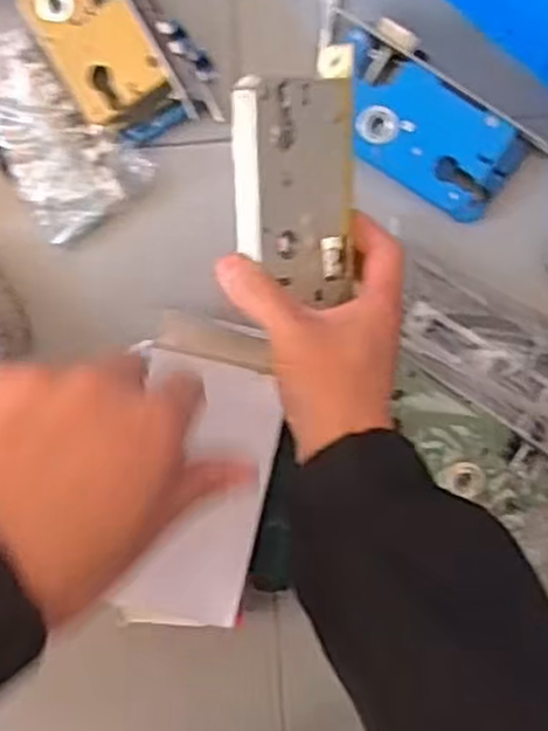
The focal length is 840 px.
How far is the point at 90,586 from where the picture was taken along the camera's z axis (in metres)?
0.231

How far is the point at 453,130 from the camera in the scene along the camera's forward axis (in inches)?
20.23

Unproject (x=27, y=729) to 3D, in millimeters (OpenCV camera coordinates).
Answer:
(-208, 305, 728)

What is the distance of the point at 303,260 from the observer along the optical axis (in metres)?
0.394

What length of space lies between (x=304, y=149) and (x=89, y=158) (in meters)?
0.206

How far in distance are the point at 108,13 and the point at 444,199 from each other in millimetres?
233

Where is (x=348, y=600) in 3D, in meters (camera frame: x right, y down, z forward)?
(0.028, 0.086, 0.318)

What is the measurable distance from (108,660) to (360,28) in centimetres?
56.2

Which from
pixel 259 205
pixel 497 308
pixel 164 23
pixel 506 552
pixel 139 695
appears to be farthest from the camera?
pixel 139 695

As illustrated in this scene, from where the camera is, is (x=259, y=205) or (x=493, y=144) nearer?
(x=259, y=205)

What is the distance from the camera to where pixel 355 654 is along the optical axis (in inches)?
12.38

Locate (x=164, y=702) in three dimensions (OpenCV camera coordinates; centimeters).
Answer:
(-9.5, 29.1, 75.0)

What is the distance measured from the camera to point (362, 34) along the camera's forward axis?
0.504 m

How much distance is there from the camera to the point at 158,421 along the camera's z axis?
0.831 feet

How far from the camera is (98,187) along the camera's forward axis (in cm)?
54.3

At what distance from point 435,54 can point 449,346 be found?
189 mm

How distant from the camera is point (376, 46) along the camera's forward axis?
51.2cm

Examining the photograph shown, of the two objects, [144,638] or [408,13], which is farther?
[144,638]

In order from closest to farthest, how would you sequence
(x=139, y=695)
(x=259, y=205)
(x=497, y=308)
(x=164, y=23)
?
(x=259, y=205) < (x=164, y=23) < (x=497, y=308) < (x=139, y=695)

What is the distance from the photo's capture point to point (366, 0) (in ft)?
1.726

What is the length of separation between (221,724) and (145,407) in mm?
575

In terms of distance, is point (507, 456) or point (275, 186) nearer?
point (275, 186)

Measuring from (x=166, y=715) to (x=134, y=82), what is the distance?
0.536m
